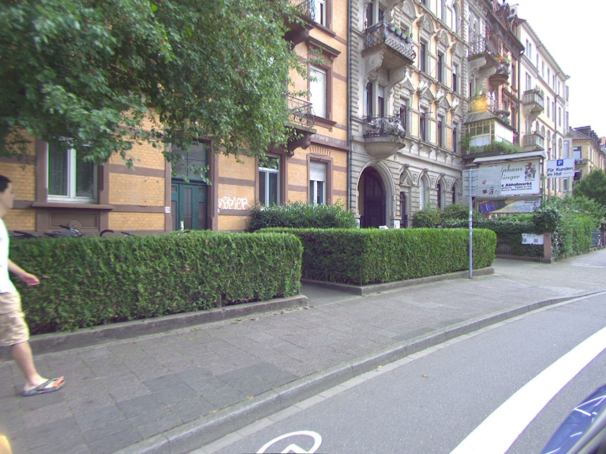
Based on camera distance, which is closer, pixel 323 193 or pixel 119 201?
pixel 119 201

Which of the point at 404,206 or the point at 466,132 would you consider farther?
the point at 466,132

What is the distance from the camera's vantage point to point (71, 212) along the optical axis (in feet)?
27.8

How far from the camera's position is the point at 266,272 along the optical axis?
6023 mm

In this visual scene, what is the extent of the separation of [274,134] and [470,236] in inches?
292

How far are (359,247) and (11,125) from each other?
614 centimetres

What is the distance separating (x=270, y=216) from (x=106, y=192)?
481cm

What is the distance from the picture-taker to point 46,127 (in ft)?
9.59

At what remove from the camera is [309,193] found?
14.3m

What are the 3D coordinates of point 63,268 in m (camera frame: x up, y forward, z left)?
(-0.44, 4.09, 2.68)

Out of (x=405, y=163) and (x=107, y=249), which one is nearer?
(x=107, y=249)

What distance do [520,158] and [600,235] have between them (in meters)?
14.9

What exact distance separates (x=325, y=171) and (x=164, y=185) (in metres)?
7.11

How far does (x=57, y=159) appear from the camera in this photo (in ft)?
28.8

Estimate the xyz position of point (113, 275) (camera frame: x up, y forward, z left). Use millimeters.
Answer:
(-559, 4401, 2275)

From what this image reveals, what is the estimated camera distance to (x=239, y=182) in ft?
39.2

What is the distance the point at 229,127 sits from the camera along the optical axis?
14.3ft

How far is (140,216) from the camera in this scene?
9.63 metres

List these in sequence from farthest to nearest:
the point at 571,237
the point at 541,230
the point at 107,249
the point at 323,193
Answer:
the point at 571,237, the point at 541,230, the point at 323,193, the point at 107,249

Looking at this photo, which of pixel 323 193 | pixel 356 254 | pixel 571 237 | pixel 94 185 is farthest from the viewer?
pixel 571 237

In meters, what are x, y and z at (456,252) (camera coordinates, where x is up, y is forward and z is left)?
(-0.65, 10.23, -4.06)

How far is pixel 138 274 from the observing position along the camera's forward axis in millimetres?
4619

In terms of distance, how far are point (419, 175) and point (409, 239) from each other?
13129 mm
